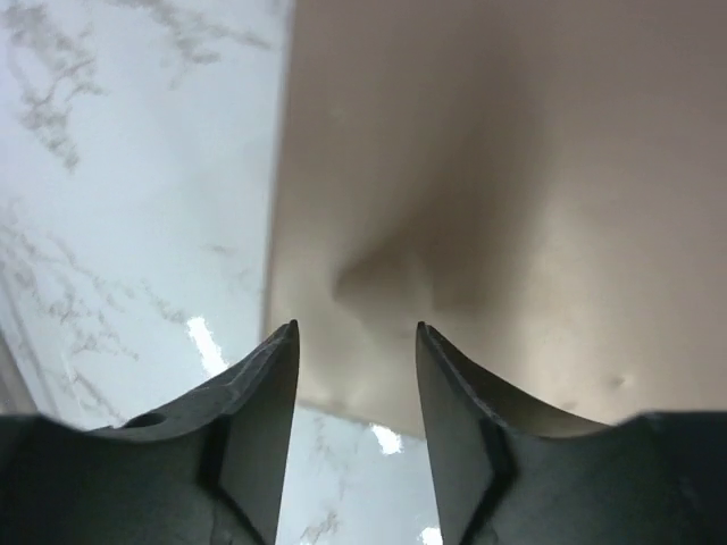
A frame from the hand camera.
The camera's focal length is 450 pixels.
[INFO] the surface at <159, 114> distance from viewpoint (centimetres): 24
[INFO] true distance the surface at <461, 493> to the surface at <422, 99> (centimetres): 12
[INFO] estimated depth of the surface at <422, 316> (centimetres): 16
